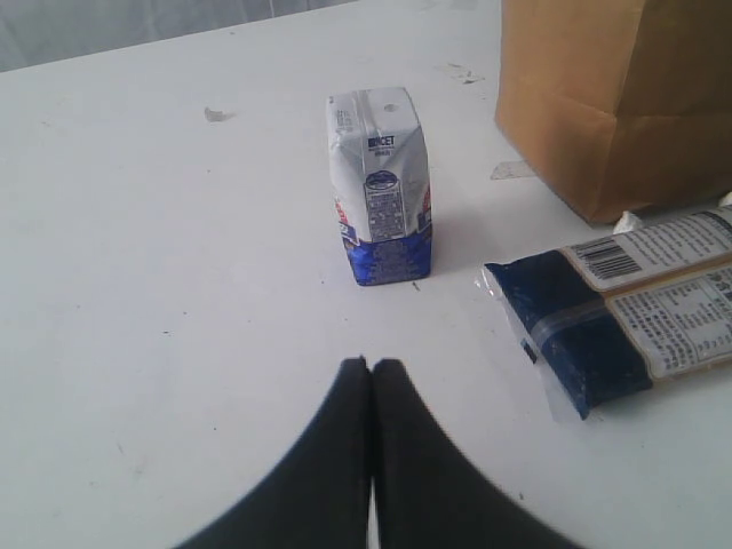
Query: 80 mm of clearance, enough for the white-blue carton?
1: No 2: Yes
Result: 2
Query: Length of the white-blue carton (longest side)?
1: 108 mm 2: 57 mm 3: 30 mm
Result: 1
